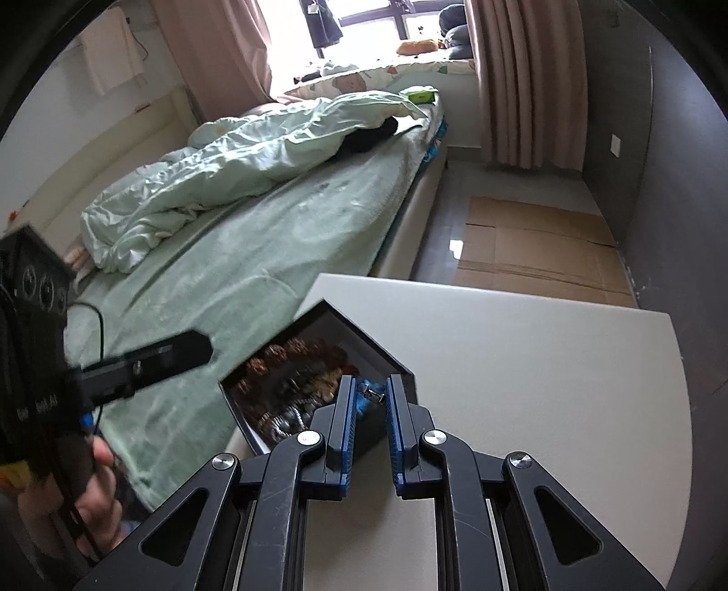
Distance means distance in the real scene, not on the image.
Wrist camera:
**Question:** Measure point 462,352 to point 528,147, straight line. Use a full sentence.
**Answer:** A string stretched from point 462,352 to point 528,147 would measure 139.4 centimetres.

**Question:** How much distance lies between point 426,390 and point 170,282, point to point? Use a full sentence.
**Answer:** The 3D distance between point 426,390 and point 170,282 comes to 48.4 centimetres.

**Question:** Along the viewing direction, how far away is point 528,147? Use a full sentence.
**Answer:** Measured from the camera, point 528,147 is 105.2 centimetres away.

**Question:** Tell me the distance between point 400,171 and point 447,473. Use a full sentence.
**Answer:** The vector from point 400,171 to point 447,473 has a length of 63.9 centimetres.

